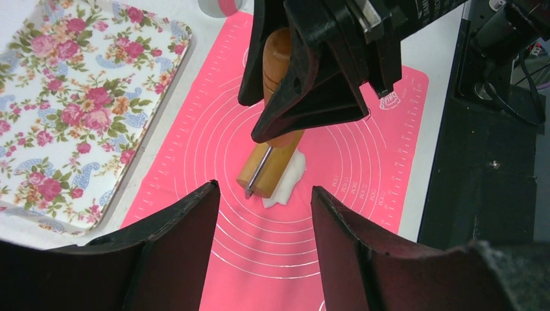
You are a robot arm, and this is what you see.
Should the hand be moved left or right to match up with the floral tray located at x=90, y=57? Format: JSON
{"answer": "left"}
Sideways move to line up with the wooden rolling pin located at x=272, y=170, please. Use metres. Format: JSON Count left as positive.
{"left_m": -0.003}
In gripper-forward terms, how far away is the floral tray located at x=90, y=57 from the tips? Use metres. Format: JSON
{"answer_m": 0.251}
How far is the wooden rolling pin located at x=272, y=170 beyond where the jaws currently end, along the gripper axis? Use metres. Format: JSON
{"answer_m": 0.090}
